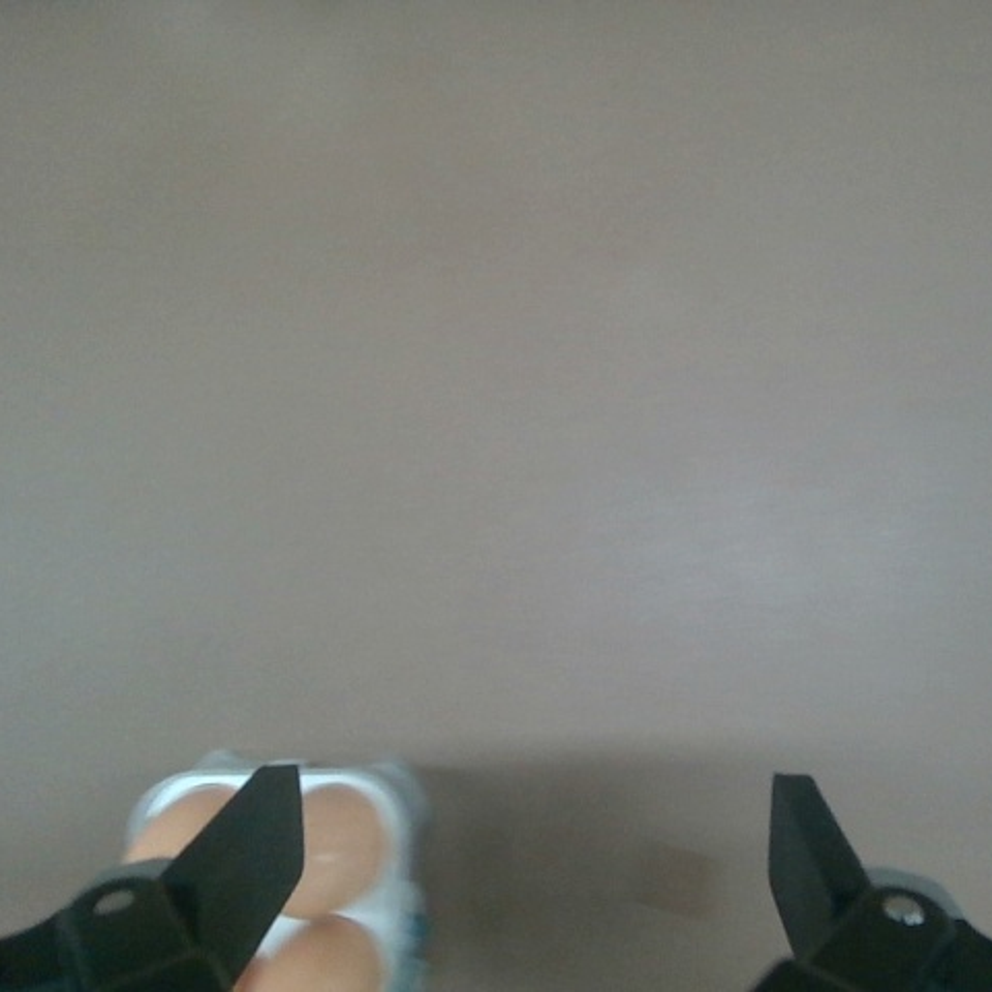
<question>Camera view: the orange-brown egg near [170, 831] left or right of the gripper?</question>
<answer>From what I can see, left.</answer>
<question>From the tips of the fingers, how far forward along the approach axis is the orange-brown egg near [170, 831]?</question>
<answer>That'd be 11 centimeters.</answer>
